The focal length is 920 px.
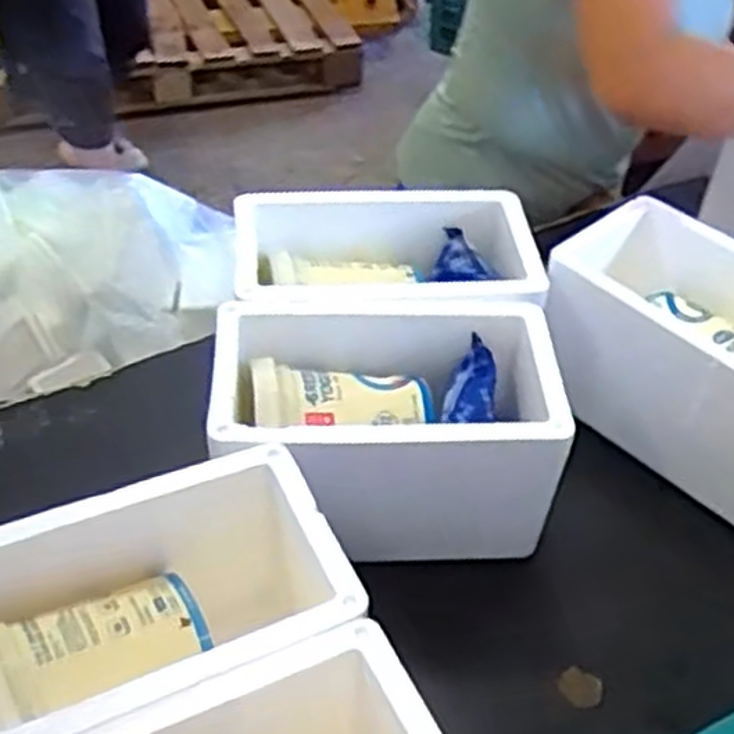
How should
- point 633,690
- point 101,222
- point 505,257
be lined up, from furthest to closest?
point 101,222 → point 505,257 → point 633,690

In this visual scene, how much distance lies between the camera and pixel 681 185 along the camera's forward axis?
1150 millimetres

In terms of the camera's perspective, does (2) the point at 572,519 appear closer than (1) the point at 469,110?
Yes

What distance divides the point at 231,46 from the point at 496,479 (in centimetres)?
230.7

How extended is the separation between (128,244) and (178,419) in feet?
3.354

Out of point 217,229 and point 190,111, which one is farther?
point 190,111

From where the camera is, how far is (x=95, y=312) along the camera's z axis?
5.754 ft

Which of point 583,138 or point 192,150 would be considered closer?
point 583,138

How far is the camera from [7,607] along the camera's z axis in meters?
0.561

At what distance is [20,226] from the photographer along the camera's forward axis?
181.7cm

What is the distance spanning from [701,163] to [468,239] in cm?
46.7

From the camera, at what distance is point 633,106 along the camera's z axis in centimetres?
82.7

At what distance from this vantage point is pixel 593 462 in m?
0.827

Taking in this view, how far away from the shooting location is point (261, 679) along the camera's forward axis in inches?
19.62

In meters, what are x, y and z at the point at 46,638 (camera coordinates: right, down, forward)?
(-0.192, 0.164, 0.550)

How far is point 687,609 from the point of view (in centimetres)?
72.4

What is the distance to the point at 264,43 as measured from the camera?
2.742 metres

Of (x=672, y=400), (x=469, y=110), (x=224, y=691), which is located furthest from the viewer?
(x=469, y=110)

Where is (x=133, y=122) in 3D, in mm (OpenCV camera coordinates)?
(-643, -672, 2598)

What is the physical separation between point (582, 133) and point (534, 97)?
82 mm

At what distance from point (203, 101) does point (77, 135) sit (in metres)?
0.514

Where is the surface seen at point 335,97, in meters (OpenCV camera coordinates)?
(-0.092, -0.787, 2.745)

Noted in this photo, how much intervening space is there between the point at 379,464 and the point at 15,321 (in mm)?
1360
